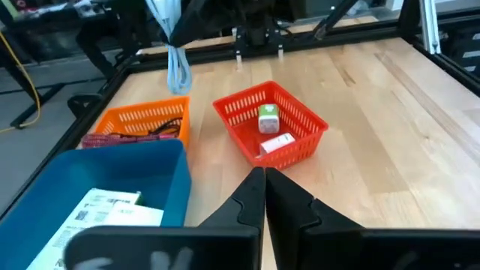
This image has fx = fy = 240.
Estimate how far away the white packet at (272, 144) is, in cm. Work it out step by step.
Real size ~ 4.7 cm
Edges: (261, 149), (292, 136)
Size in the image = sqrt((292 - 261)**2 + (149 - 136)**2) = 34 px
Distance = focal length * real size / size in the image = 240 * 4.7 / 34 = 33.2 cm
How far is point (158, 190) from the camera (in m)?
0.346
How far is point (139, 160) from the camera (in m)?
0.348
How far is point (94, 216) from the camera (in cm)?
30.8
